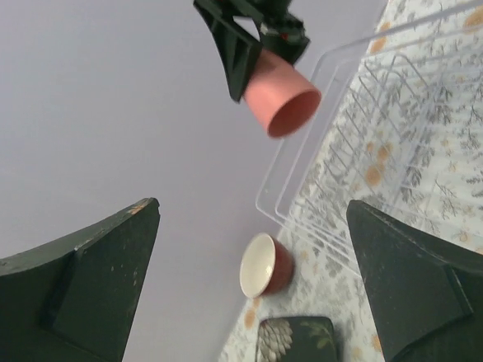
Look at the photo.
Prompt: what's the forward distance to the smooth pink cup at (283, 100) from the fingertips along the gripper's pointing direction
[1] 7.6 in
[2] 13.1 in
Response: 1

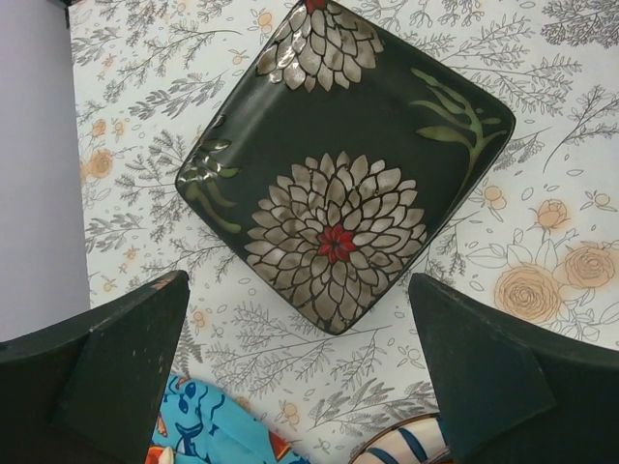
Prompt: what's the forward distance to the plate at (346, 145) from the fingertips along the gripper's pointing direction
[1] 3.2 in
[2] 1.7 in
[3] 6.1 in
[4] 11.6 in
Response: 3

